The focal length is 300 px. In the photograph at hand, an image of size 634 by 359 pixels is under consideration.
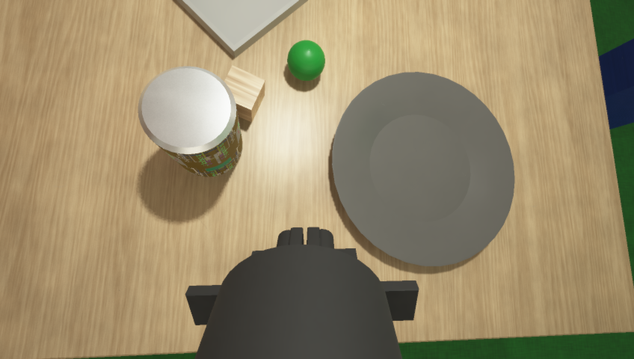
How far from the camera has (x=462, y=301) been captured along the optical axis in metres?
0.370

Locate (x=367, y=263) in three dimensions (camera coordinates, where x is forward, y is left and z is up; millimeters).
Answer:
(356, -59, -99)

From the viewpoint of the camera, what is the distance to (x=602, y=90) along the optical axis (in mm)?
470

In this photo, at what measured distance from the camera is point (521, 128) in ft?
1.410

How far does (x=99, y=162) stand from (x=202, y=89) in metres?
0.167

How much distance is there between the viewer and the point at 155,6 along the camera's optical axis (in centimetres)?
36.1

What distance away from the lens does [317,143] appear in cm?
37.0

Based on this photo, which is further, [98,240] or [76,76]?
[76,76]

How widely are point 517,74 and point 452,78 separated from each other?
10.8cm

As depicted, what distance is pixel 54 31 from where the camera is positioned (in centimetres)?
33.5

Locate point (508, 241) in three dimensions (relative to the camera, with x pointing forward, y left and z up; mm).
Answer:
(396, -249, -81)

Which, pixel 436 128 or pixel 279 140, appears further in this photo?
pixel 436 128

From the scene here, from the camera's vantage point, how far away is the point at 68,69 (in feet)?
1.086

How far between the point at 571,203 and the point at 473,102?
20.2cm

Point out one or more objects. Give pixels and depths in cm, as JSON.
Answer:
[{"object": "cube", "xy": [246, 92], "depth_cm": 32.4}, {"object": "plate", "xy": [423, 169], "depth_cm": 38.6}, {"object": "ball", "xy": [306, 60], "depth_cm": 33.9}, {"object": "can", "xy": [192, 120], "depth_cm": 23.8}]

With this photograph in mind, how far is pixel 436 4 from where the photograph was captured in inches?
17.27

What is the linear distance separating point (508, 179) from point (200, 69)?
38.0 centimetres

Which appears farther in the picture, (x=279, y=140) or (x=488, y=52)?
(x=488, y=52)
